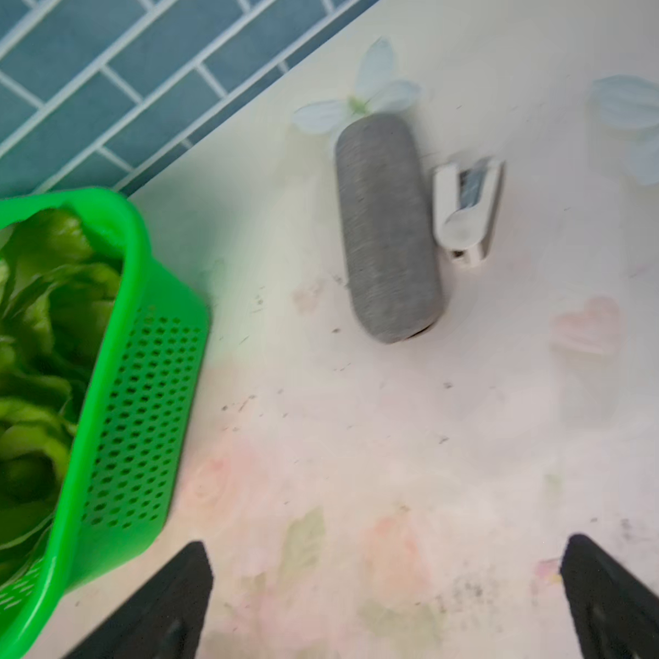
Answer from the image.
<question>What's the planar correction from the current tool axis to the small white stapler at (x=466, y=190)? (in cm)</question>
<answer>Right 5 cm, up 6 cm.</answer>
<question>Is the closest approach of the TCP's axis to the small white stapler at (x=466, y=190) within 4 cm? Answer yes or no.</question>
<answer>No.</answer>
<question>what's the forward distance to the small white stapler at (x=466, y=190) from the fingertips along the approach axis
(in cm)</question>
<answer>19 cm.</answer>
